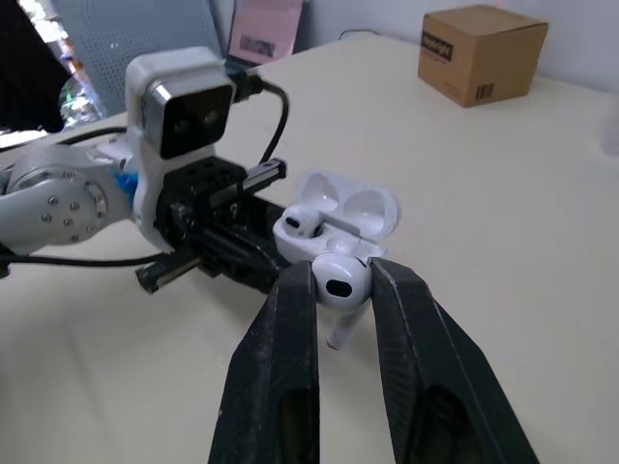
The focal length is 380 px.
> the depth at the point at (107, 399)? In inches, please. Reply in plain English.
The camera sees the point at (107, 399) at a depth of 10.1 in.
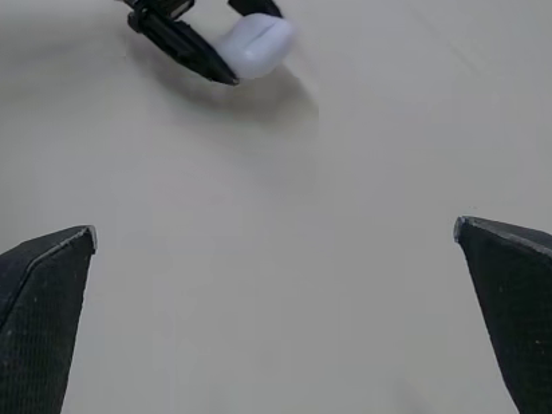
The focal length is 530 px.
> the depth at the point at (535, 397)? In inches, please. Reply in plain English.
The camera sees the point at (535, 397) at a depth of 3.2 in.
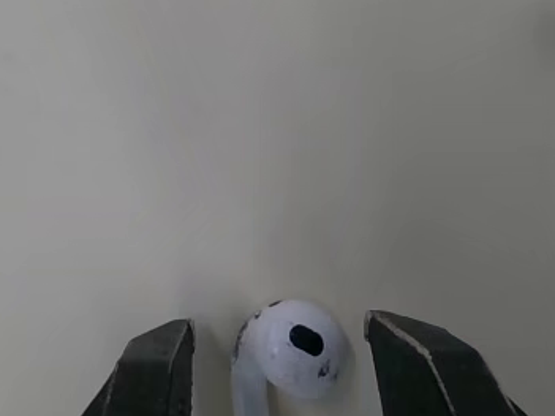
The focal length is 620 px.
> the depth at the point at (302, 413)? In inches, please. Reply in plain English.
The camera sees the point at (302, 413) at a depth of 4.0 in.
